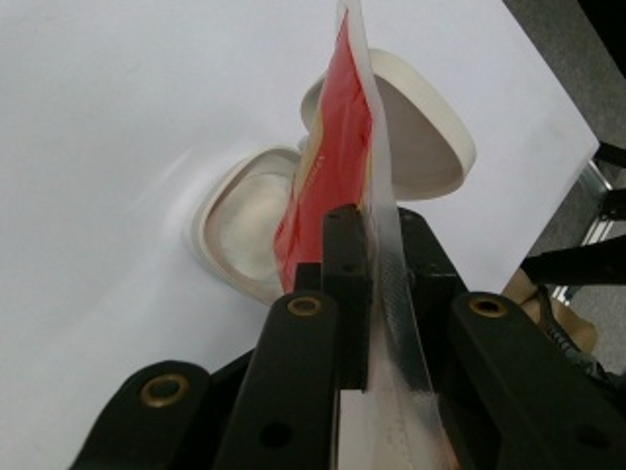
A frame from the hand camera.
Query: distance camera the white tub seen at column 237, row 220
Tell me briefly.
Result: Around 30.7 centimetres.
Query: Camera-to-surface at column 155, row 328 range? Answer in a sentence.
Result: The surface at column 155, row 328 sits about 29.1 centimetres away.
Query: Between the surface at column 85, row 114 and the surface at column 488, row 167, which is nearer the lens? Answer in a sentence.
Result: That's the surface at column 85, row 114.
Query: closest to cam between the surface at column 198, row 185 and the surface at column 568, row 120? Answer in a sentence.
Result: The surface at column 198, row 185 sits closer.
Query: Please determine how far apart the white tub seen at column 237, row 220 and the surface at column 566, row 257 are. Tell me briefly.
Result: Best guess: 45.6 centimetres.
